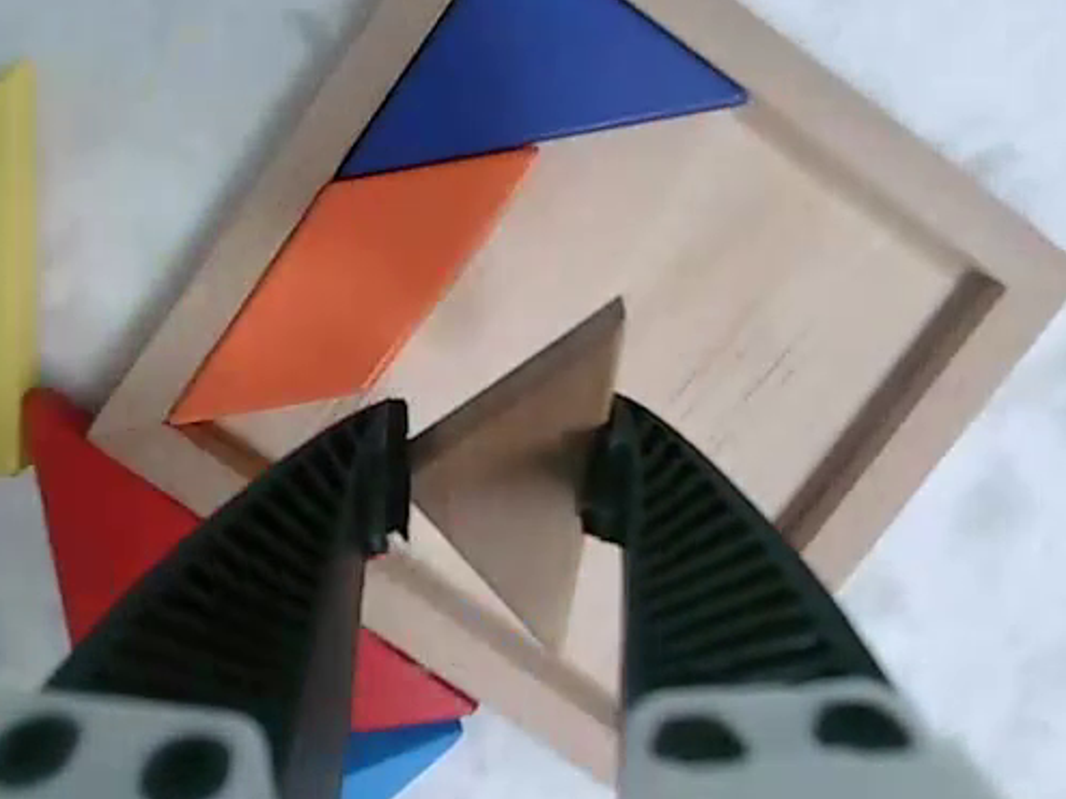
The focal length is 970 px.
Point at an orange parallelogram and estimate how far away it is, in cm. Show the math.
Pixel: (360, 287)
Endpoints: (290, 237), (414, 330)
Size in the image = √((414 − 290)² + (330 − 237)²) = 155 px
True size ≈ 2.6 cm
Depth = focal length × true size / size in the image = 970 × 2.6 / 155 = 16.3 cm
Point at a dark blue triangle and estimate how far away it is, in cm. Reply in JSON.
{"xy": [535, 57], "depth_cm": 15.9}
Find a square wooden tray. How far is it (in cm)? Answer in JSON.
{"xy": [918, 328], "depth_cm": 17.2}
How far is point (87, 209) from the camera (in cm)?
16.2
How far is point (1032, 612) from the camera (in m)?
0.18
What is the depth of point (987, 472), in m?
0.18
